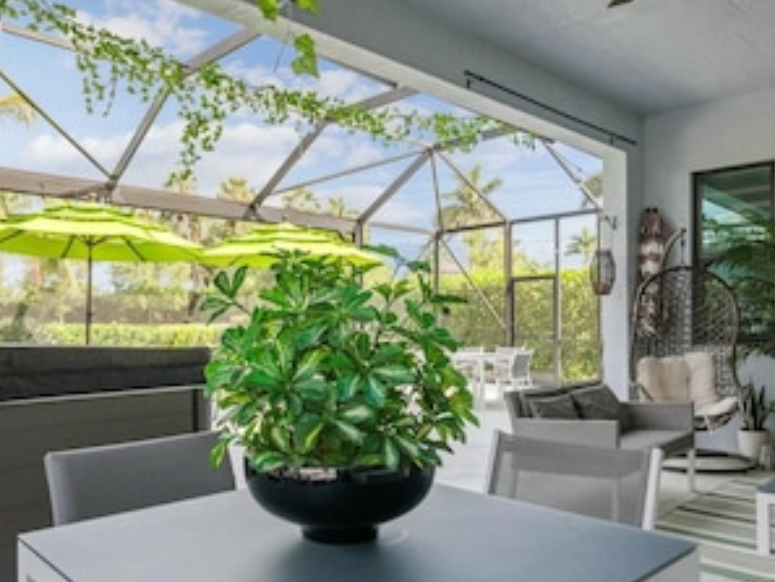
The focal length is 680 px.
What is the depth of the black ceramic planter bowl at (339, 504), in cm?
123.1
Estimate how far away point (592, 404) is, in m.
4.39
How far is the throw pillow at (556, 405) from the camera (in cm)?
409.4
